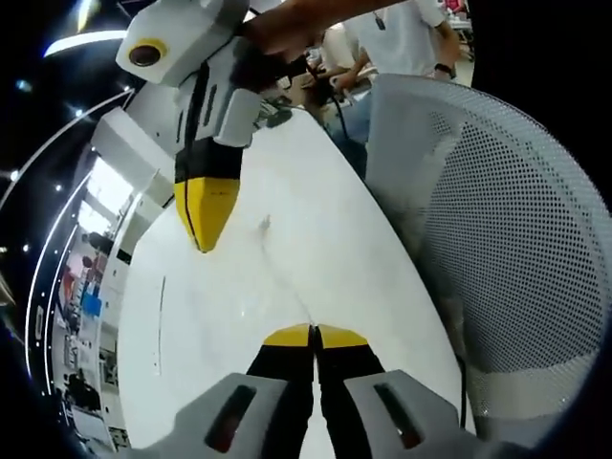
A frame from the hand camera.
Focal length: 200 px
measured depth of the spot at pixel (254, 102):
3.7 inches
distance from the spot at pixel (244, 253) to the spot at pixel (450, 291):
12.9 inches
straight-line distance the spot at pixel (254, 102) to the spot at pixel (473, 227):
7.9 inches
